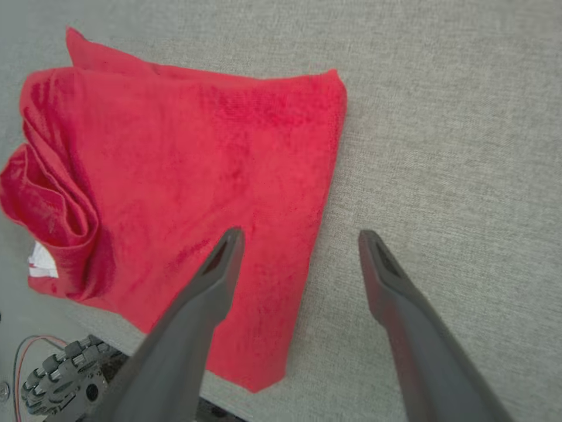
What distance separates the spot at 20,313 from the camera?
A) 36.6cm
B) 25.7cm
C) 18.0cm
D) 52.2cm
B)
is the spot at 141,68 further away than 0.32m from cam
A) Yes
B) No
B)
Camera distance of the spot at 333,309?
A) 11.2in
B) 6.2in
B)
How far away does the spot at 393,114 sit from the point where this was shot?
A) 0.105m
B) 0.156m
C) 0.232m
B)
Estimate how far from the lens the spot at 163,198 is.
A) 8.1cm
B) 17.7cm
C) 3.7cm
B)
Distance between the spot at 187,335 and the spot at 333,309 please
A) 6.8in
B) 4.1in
B)
